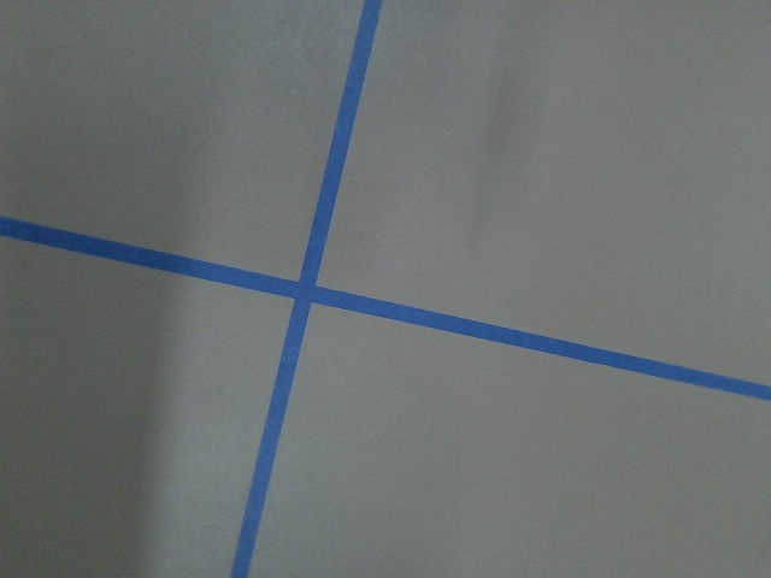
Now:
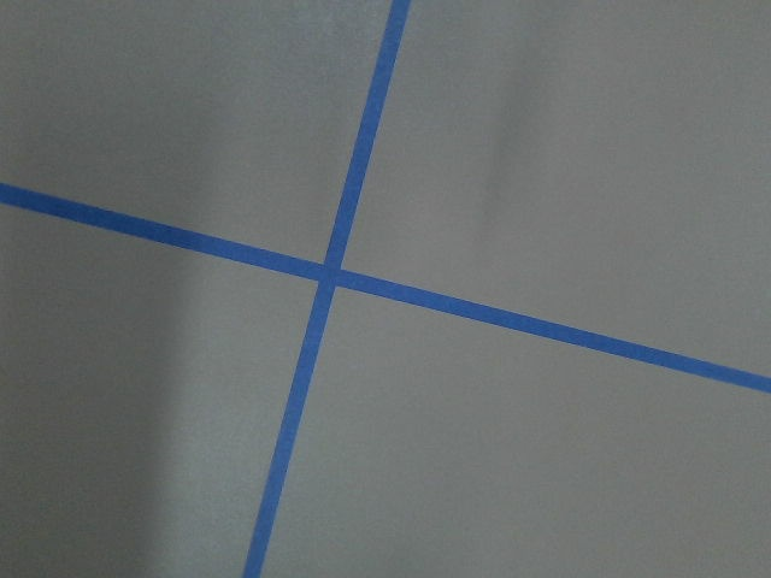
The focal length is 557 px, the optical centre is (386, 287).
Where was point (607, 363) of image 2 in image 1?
[581, 370]
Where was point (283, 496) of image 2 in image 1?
[265, 510]
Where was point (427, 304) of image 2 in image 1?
[401, 317]
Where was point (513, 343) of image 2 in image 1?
[488, 354]
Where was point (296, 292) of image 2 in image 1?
[273, 309]
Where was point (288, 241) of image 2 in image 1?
[263, 260]
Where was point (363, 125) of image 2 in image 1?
[333, 146]
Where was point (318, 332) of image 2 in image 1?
[295, 349]
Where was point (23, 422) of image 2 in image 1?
[6, 444]
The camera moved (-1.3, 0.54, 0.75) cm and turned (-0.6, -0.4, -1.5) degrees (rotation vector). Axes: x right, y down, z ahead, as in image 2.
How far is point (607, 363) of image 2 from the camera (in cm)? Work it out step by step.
Match in image 1: (581, 370)
Lens distortion: small
Corrected for the turn = (581, 370) rotated by (0.6, 0.4, 1.5) degrees = (583, 369)
Disparity in x = 583 - 607 = -24 px
Pixels from centre = 583 - 386 = 197 px
Depth = (focal length * move right - pixels from centre * move ahead) / disparity = (557 * (-1.3) - 197 * 0.75) / (-24) = (-724.1 - 147.75) / (-24) = -871.85 / (-24) = 36.3 cm
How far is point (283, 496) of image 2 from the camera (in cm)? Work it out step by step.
Match in image 1: (265, 510)
Lens distortion: small
Corrected for the turn = (265, 510) rotated by (0.6, 0.4, 1.5) degrees = (264, 500)
Disparity in x = 264 - 283 = -19 px
Pixels from centre = 264 - 386 = -122 px
Depth = (focal length * move right - pixels from centre * move ahead) / disparity = (557 * (-1.3) - (-122) * 0.75) / (-19) = (-724.1 - (-91.5)) / (-19) = -632.6 / (-19) = 33.3 cm
